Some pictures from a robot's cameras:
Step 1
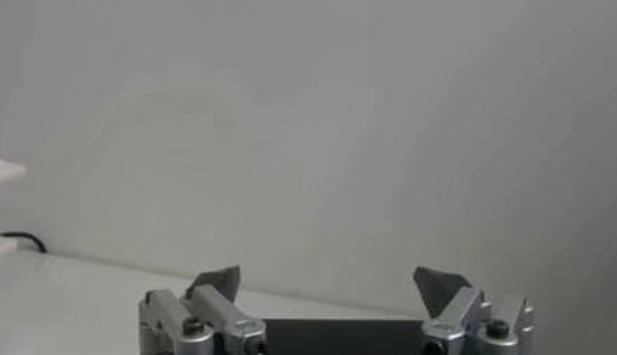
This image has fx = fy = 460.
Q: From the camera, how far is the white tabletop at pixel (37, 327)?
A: 46.9 cm
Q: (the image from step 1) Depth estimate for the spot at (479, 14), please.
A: 52.9 cm
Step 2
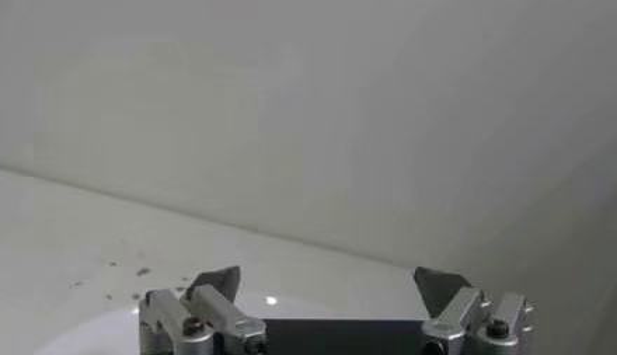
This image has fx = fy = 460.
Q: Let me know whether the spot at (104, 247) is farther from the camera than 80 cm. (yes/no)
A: no
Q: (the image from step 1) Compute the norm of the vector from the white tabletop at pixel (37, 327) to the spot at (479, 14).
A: 58.7 cm
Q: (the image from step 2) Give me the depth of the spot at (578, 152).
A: 53.9 cm
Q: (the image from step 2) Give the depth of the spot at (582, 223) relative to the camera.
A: 56.2 cm
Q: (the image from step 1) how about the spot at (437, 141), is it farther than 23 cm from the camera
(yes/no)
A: yes
